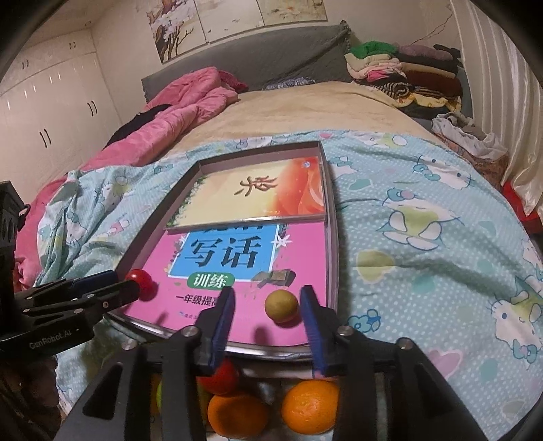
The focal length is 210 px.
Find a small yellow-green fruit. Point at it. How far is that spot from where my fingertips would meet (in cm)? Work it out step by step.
Where the fingertips would meet: at (271, 295), depth ≈ 12.9 cm
Small yellow-green fruit: at (282, 305), depth ≈ 13.2 cm
Forward = object depth - fingertip depth = 13.2 - 12.9 = 0.3 cm
Right of the fingertips ≈ 0.7 cm
Down from the fingertips ≈ 0.8 cm
Total distance = sqrt(forward^2 + right^2 + down^2) = sqrt(0.3^2 + 0.7^2 + 0.8^2) = 1.1 cm
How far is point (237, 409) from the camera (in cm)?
9.3
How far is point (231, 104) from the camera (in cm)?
114.2
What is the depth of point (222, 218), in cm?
23.8
